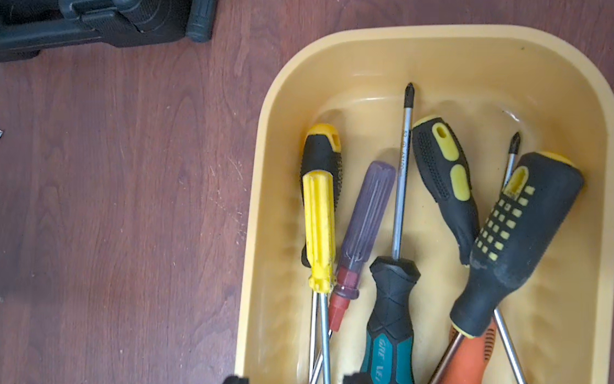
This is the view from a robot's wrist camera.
Distance of the point at column 599, row 201 from the lens in centimetres? No need to be exact. about 16 centimeters
Distance of the point at column 6, row 219 from the lens in centimetres? No need to be exact. about 34 centimeters
Distance of the point at column 402, row 0 from the lens in centimetres? No need to be exact. about 25 centimeters
Distance of the point at column 591, row 215 from the lens in centimetres? No need to be exact. about 17 centimeters
